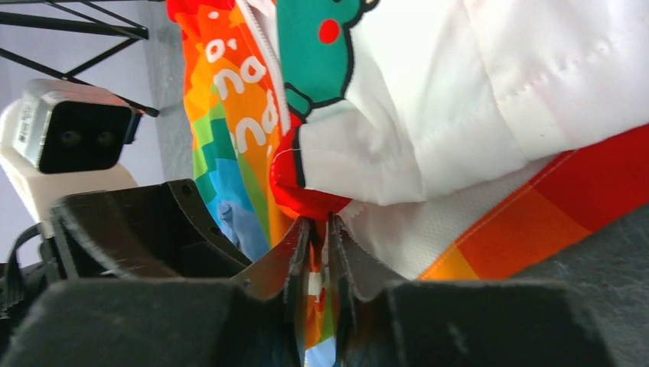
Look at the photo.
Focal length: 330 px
**How far are you from the white zipper? Measure from the fingertips. Use cm.**
9.5

